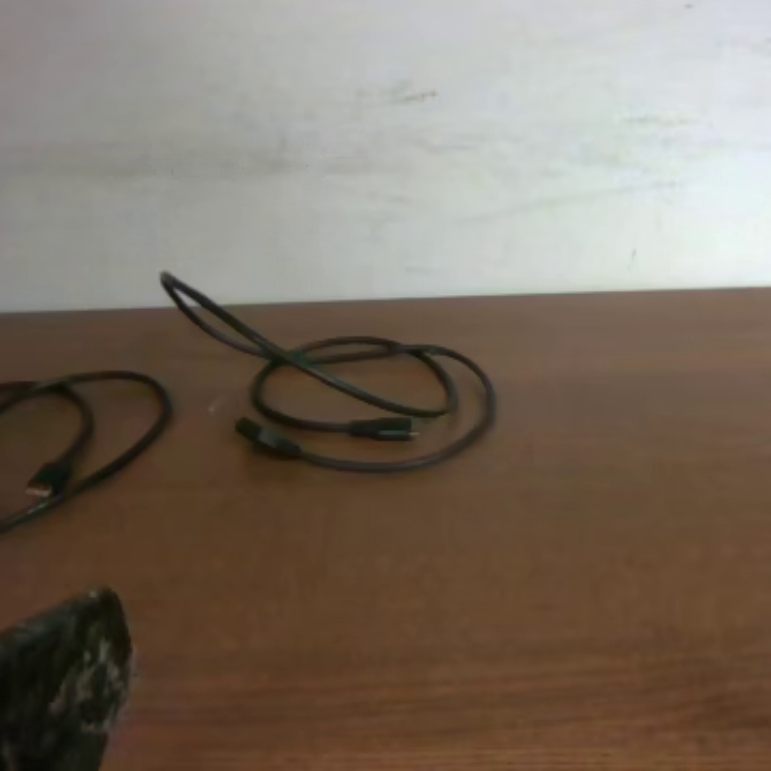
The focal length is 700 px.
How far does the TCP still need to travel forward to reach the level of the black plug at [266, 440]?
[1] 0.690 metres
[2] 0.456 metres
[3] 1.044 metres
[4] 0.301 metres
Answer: 4
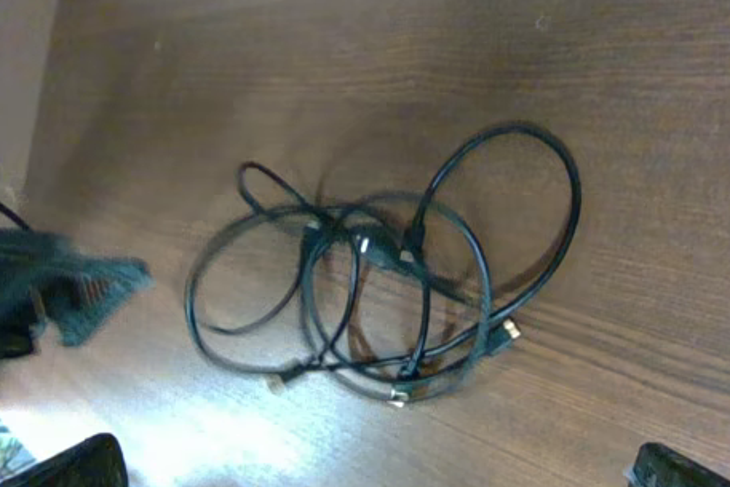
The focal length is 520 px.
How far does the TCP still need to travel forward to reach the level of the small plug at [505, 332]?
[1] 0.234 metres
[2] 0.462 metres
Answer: 1
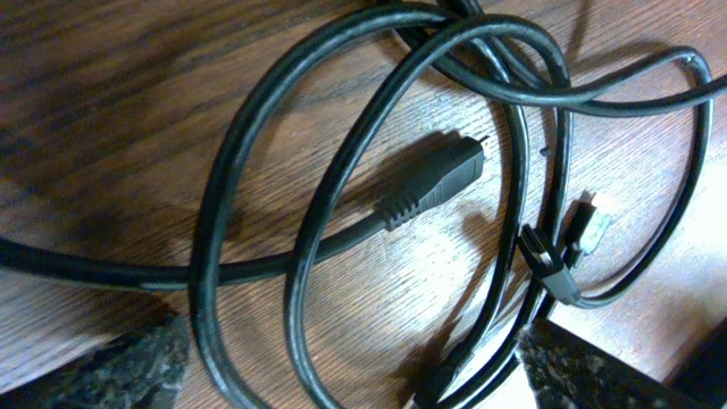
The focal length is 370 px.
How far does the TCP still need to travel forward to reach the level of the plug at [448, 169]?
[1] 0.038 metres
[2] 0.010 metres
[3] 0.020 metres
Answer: 1
